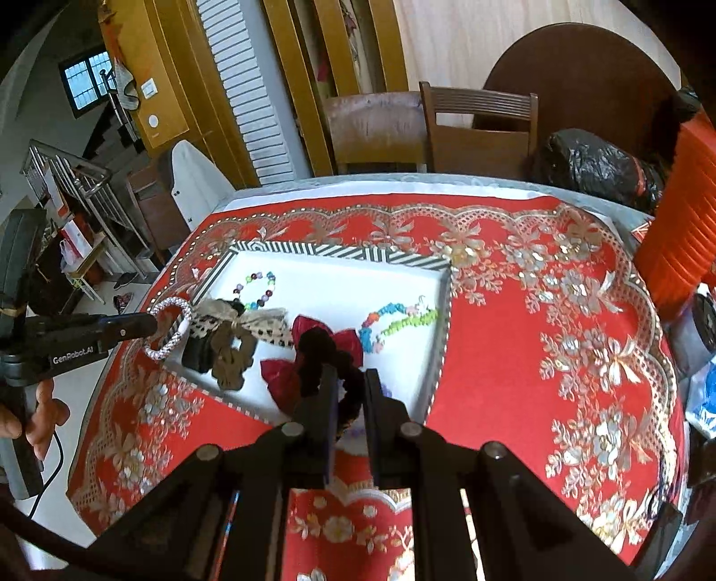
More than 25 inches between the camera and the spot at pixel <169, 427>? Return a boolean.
False
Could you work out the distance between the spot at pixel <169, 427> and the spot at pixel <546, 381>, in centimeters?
Approximately 43.9 centimeters.
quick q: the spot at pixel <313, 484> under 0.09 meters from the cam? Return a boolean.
True
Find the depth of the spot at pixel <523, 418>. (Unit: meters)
Approximately 0.208 meters.
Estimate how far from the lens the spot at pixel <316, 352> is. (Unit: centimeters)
Approximately 13.7 centimeters.
